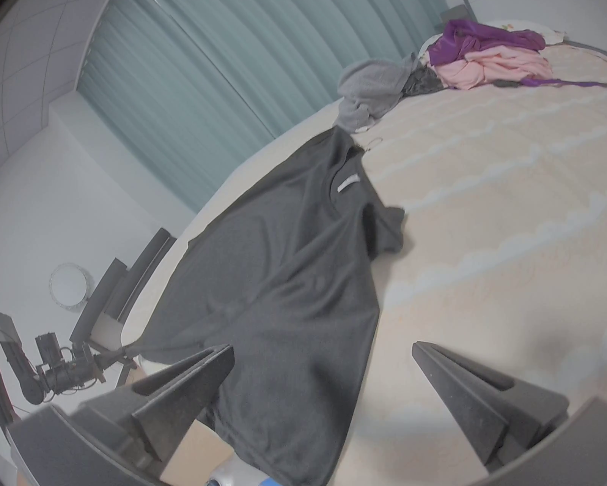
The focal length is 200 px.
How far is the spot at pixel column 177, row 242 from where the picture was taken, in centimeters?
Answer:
~95.7 cm.
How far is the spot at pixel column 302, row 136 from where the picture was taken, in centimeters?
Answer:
~69.6 cm.
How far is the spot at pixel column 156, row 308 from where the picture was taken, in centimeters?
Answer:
~44.9 cm.
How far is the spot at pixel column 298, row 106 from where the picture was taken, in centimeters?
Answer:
~138.3 cm.
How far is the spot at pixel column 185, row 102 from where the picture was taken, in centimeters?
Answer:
~145.3 cm.
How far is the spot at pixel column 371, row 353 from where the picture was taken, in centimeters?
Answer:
~10.2 cm.
